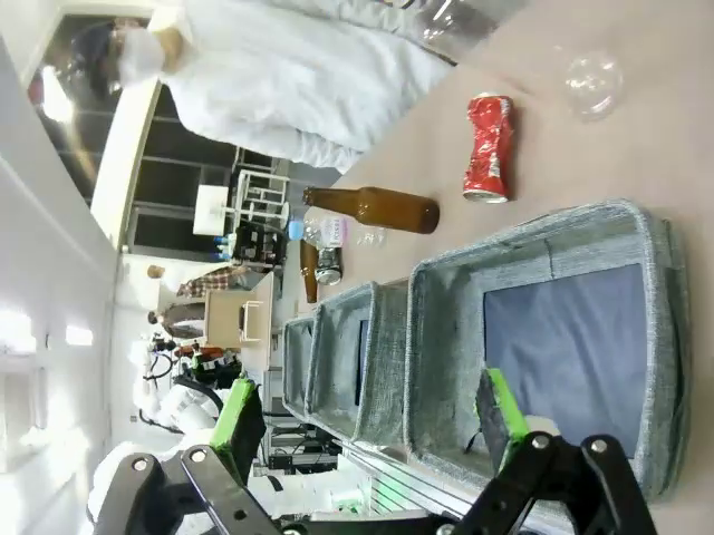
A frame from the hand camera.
Is the brown bottle located at (375, 206) wider than a width of 29 millimetres? (Y/N) Answer: Y
So if the brown bottle located at (375, 206) were to go to where the crushed red can located at (489, 112) is, what's that move in the camera's left/right, up/down and forward/back? [mm] No need to be exact. Answer: 126 right / 96 up / 106 back
